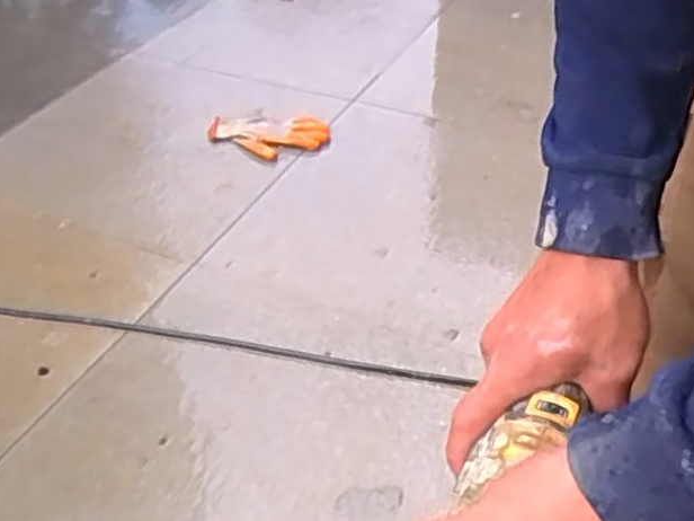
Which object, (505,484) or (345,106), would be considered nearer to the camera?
(505,484)

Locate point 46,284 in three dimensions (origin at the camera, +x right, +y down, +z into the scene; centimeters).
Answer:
(-47.5, 3.8, 128.8)

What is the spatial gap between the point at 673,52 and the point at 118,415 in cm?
88.3

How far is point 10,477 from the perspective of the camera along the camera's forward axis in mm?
1016

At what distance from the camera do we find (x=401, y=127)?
160.4 centimetres

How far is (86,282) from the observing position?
1.289 m

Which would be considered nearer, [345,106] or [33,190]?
[33,190]

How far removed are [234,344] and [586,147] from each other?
0.840 metres

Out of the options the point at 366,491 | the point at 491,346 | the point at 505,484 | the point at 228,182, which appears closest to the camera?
the point at 505,484

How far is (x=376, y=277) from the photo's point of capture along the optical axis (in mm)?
1286

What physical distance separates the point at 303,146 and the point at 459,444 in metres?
1.175

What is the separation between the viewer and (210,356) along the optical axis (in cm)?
116.2

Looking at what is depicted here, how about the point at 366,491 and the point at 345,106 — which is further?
the point at 345,106

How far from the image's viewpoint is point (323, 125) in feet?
5.231

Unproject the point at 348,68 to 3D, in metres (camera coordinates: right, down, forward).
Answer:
(0.004, -0.416, 1.777)

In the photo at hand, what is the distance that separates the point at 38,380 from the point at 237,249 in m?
0.367

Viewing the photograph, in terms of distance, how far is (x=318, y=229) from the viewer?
1357 mm

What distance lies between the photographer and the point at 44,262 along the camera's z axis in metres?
1.329

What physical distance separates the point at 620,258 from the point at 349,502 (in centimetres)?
64.3

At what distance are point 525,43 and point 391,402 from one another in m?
0.996

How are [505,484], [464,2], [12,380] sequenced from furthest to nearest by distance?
[464,2]
[12,380]
[505,484]

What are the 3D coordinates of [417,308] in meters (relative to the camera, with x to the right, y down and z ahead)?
(0.106, 0.072, 1.236)

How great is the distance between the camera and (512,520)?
35.0cm
